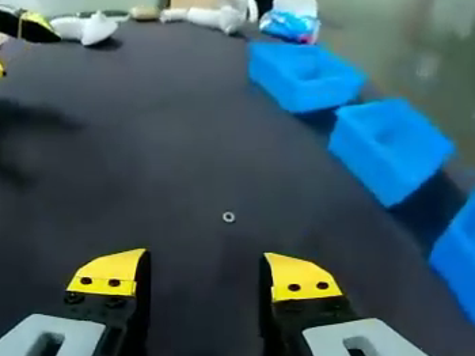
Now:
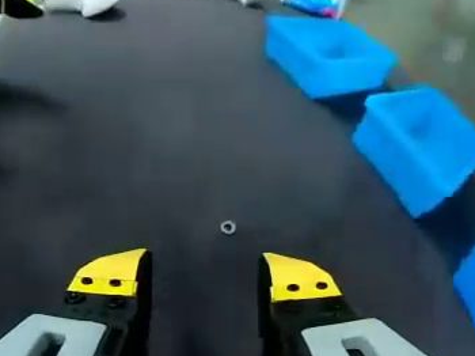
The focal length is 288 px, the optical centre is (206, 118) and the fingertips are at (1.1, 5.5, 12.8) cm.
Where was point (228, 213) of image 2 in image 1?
[226, 209]
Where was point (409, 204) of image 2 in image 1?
[381, 197]
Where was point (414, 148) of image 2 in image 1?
[383, 151]
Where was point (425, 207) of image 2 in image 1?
[395, 199]
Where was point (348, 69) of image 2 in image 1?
[322, 88]
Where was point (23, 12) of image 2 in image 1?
[40, 37]
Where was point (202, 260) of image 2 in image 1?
[201, 259]
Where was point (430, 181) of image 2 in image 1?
[399, 177]
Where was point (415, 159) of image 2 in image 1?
[385, 160]
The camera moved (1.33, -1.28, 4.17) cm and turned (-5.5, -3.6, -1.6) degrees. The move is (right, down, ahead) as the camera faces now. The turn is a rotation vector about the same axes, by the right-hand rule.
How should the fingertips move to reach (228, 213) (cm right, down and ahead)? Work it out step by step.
In image 1: (226, 209)
Lens distortion: small
Without the rotation = (226, 209) rotated by (5.5, 3.6, 1.6) degrees = (241, 181)
Parallax in y = 181 - 213 = -32 px
Pixels from centre = 181 - 118 = 63 px
Depth = (focal length × move down - pixels from centre × move ahead) / parallax = (288 × (-1.28) - 63 × 4.17) / (-32) = (-368.64 - 262.71) / (-32) = -631.35 / (-32) = 19.7 cm
Right of the camera ≈ 1.6 cm
Down from the camera ≈ 6.8 cm
From the fingertips = (right, down, depth) - fingertips = (1.6, 6.8, 19.7) - (1.1, 5.5, 12.8) = (0.5, 1.3, 6.9) cm
Between the fingers? no
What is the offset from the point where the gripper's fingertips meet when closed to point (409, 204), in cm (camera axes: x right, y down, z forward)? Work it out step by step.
In image 1: (381, 197)
Lens distortion: too large to triangulate
Estimated depth ≈ 20.5 cm
Right of the camera ≈ 18.4 cm
Down from the camera ≈ 7.8 cm
From the fingertips = (right, down, depth) - fingertips = (18.4, 7.8, 20.5) - (1.1, 5.5, 12.8) = (17.3, 2.3, 7.7) cm
Between the fingers? no
